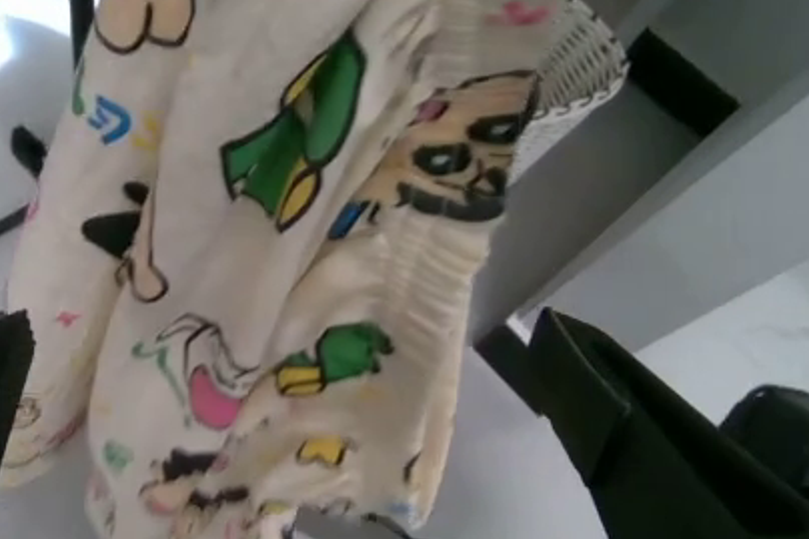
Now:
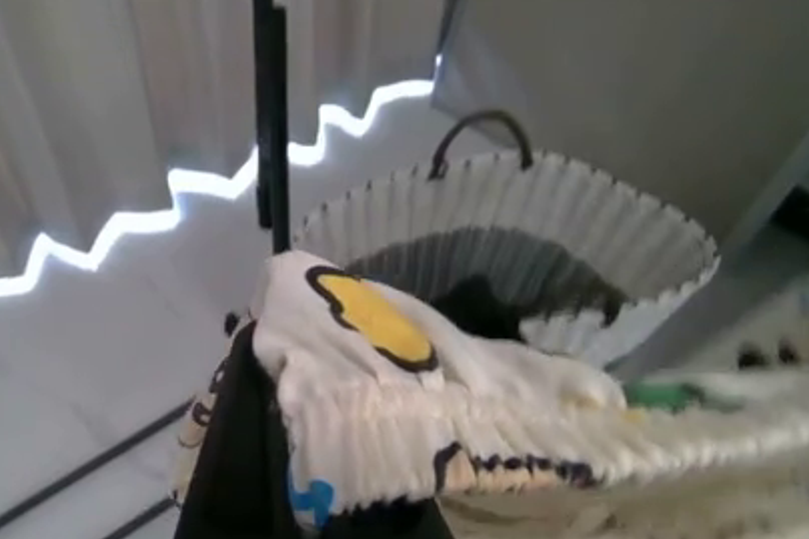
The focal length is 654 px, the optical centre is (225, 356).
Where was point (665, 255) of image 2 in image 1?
[563, 61]
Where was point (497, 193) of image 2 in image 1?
out of view
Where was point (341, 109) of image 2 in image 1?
out of view
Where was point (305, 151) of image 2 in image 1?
out of view
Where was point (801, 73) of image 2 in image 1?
out of view
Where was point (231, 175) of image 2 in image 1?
out of view
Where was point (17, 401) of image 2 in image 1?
out of view
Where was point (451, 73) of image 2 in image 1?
out of view
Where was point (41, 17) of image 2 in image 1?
out of view
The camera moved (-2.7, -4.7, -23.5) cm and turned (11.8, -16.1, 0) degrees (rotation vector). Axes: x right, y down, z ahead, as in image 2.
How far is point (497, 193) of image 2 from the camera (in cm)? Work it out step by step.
Match in image 1: out of view, so can't triangulate
Depth ≈ 98.5 cm
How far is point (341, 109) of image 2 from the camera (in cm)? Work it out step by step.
Match in image 1: out of view, so can't triangulate
Depth ≈ 170.1 cm
